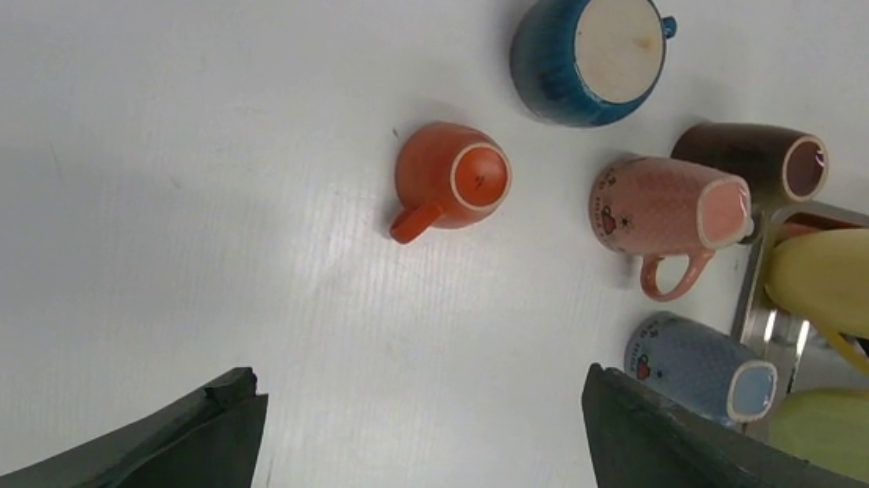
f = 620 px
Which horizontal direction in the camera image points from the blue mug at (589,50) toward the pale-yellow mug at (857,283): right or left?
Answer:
right
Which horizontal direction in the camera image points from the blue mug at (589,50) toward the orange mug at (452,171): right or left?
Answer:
left
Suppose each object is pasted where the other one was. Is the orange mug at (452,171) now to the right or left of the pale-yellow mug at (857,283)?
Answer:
right
